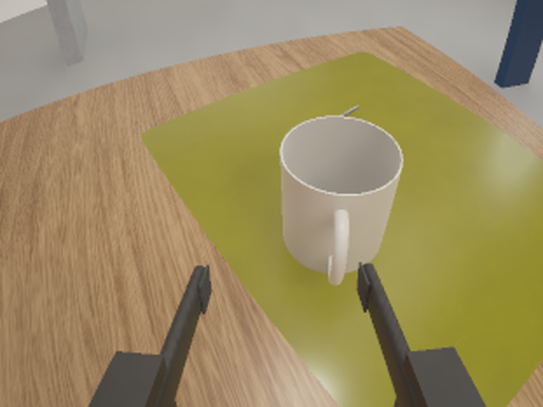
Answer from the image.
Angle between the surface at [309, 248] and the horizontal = 90°
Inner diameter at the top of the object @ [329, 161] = 9cm
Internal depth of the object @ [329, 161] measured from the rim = 9cm
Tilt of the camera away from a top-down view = 43°
